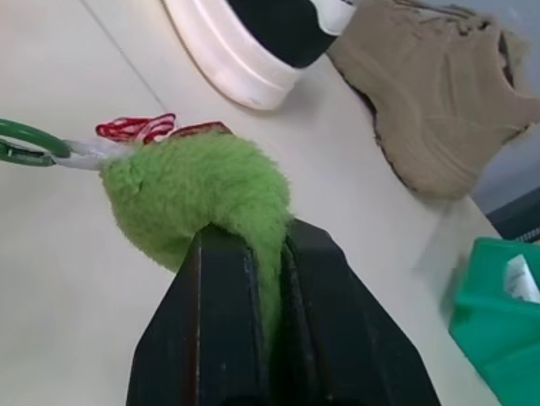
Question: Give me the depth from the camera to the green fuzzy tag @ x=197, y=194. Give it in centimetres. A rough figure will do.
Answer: 9

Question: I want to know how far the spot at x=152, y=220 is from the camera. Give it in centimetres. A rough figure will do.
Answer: 9

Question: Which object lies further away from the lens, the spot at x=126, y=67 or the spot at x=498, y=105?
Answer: spot at x=498, y=105

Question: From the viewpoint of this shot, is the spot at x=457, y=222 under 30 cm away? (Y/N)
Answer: N

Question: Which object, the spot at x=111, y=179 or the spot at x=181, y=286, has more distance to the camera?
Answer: spot at x=111, y=179

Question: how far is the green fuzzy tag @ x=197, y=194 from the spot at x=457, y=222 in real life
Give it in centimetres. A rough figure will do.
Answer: 50

